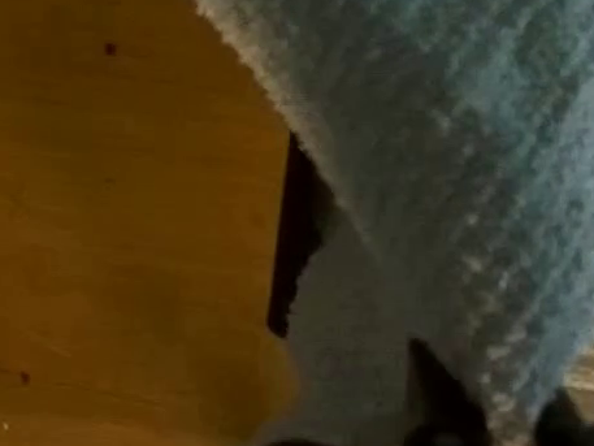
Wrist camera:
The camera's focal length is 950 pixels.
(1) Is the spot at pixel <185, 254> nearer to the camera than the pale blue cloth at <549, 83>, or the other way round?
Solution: The pale blue cloth at <549, 83>.
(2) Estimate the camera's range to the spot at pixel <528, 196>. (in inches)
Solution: About 5.5 in.
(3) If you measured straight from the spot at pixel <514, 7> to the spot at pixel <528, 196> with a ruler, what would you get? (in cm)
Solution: About 2.9 cm.
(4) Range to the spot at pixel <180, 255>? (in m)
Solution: About 0.404 m.
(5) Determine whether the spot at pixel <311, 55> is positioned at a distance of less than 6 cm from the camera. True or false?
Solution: False.
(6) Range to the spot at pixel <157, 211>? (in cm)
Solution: About 39.8 cm.
